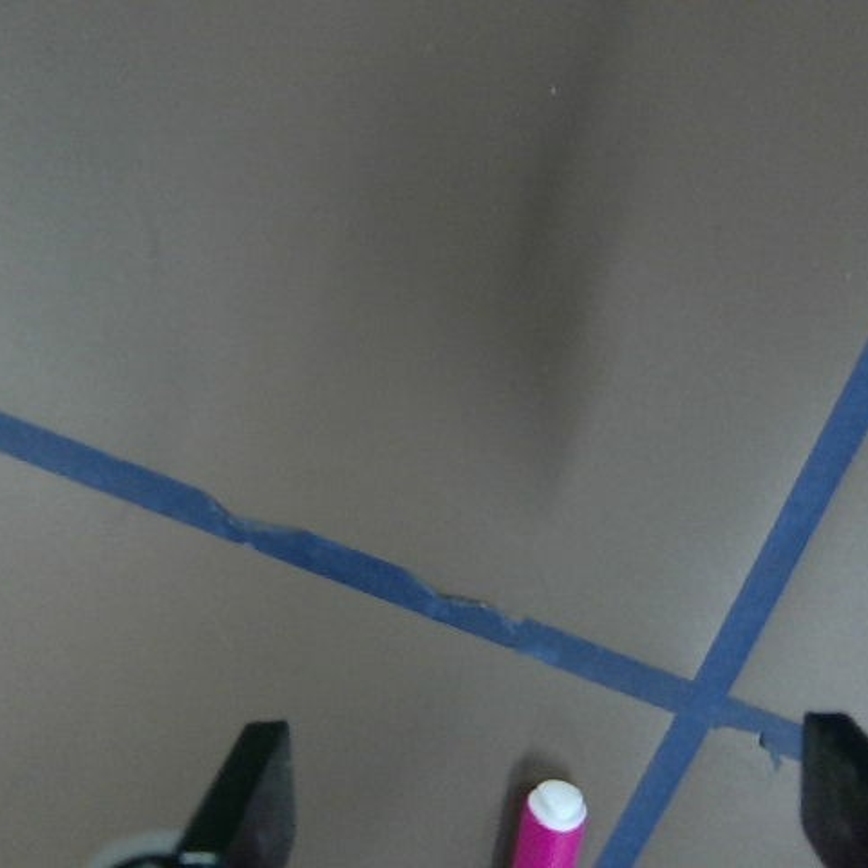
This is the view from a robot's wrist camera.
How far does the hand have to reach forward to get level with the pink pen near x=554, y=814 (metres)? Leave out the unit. 0.049
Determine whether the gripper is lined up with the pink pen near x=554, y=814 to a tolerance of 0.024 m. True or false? False
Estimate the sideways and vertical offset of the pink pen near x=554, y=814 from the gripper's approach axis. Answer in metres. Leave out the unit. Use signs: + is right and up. 0.007, -0.042
